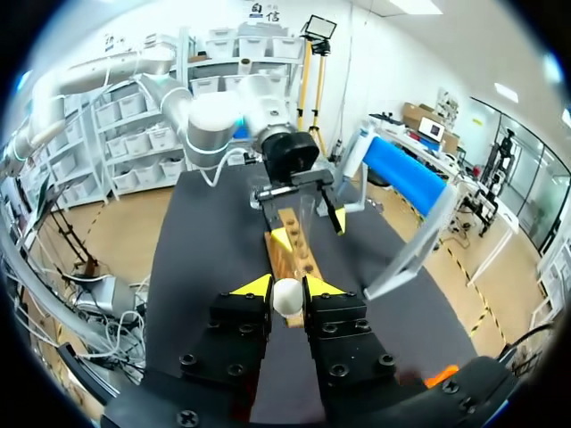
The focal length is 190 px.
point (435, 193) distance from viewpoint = 24 cm
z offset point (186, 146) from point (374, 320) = 5 cm
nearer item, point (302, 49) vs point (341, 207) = Point (341, 207)
